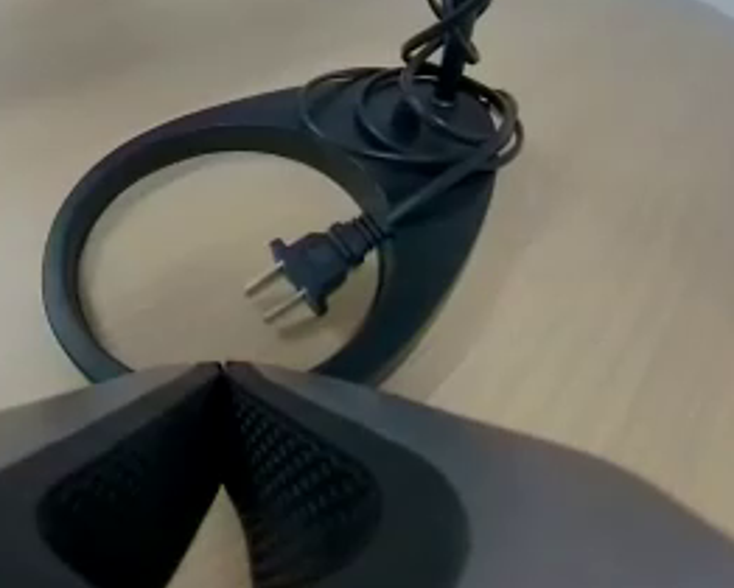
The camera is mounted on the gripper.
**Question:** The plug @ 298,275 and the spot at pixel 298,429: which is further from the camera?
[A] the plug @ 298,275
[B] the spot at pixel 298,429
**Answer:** [A]

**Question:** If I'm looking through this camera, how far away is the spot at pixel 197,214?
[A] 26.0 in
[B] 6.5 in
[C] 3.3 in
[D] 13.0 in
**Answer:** [B]

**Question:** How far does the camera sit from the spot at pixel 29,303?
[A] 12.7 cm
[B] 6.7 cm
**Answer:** [A]

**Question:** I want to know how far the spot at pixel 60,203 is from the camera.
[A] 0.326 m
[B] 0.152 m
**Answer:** [B]

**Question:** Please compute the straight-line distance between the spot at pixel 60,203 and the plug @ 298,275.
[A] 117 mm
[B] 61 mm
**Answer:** [A]

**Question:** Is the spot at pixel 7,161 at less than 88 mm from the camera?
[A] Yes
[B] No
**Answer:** [B]

